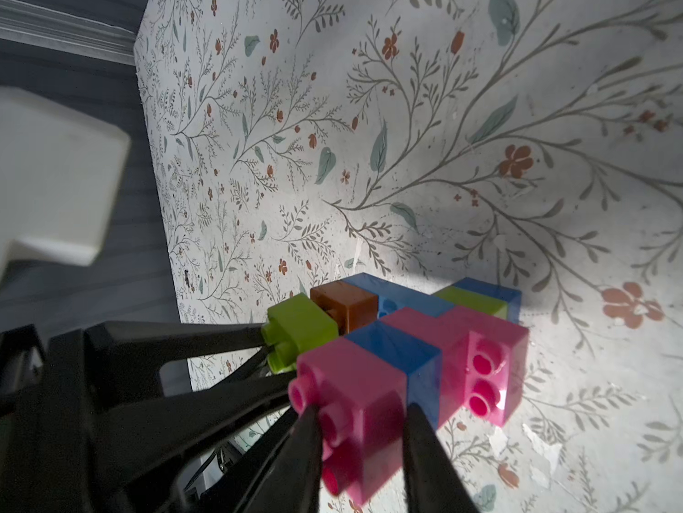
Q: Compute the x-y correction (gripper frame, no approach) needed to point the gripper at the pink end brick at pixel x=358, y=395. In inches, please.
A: 0.1 inches left, 0.6 inches up
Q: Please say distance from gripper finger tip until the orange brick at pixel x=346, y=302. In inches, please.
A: 2.3 inches
